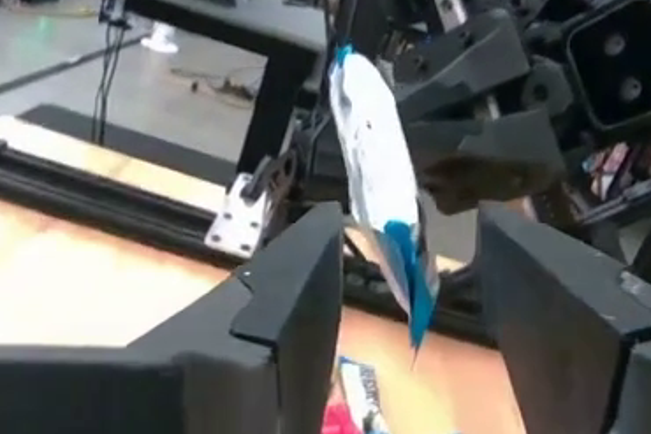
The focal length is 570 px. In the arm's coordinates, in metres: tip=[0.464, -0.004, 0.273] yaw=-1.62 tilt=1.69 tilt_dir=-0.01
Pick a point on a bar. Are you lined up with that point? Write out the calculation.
Bar: at (377, 178)
Going straight down, the gripper lands at: (408, 236)
Gap right in the image ≈ -0.007 m
Gap up in the image ≈ 0.010 m
Image right, in the arm's axes = (cos(yaw), sin(yaw)) = (cos(-1.62), sin(-1.62)) = (-0.049, -0.999)
Image up, in the arm's axes = (-sin(yaw), cos(yaw)) = (0.999, -0.049)
Move = gap right × image right + gap up × image up = -0.007 × (-0.049, -0.999) + 0.010 × (0.999, -0.049) = (0.010, 0.007) m
Target = tip + move = (0.464, -0.004) + (0.010, 0.007) = (0.474, 0.003) m
Distance to move = √(0.010² + 0.007²) = 0.012 m
Lined up (within 0.02 m)? 0.012 < 0.02, so yes
